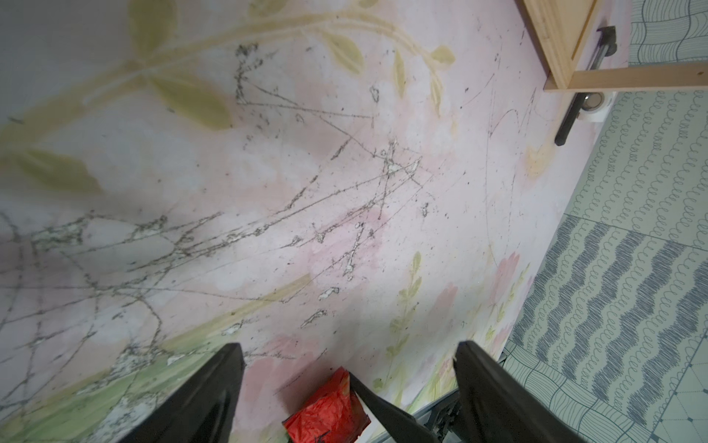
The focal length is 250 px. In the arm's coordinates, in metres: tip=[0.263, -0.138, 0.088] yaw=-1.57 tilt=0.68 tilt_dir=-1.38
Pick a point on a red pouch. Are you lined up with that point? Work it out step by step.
Red pouch: at (333, 419)
Going straight down, the gripper lands at: (275, 273)
Offset right in the picture: about 0.025 m
Offset up in the picture: about -0.119 m
Picture right, in the arm's axes = (cos(yaw), sin(yaw)) = (cos(-1.57), sin(-1.57)) = (0.001, -1.000)
Picture up, in the arm's axes = (-sin(yaw), cos(yaw)) = (1.000, 0.001)
Move = offset right * picture right + offset up * picture up = 0.025 * (0.001, -1.000) + (-0.119) * (1.000, 0.001) = (-0.119, -0.025) m
Goal = tip + move = (0.263, -0.138) + (-0.119, -0.025) = (0.144, -0.163) m
Length of the move = sqrt((-0.119)^2 + (-0.025)^2) = 0.122 m
Lined up (within 0.02 m)? 0.122 >= 0.02, so no
